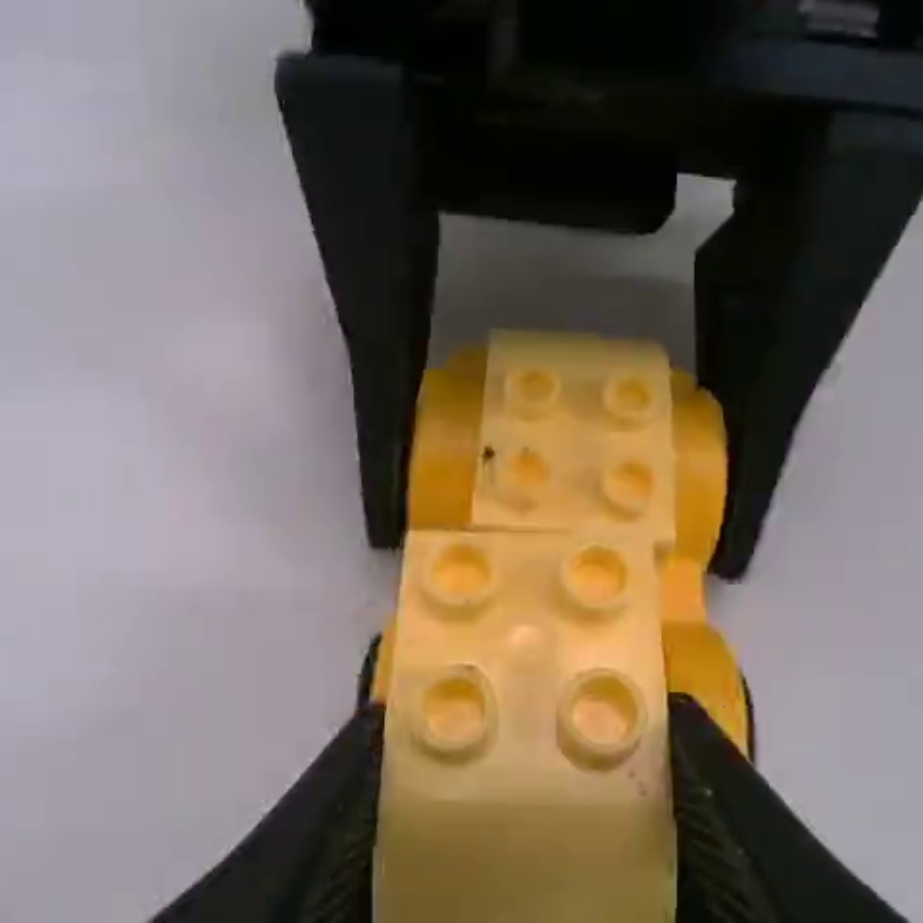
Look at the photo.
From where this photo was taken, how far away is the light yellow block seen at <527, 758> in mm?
Approximately 84mm.
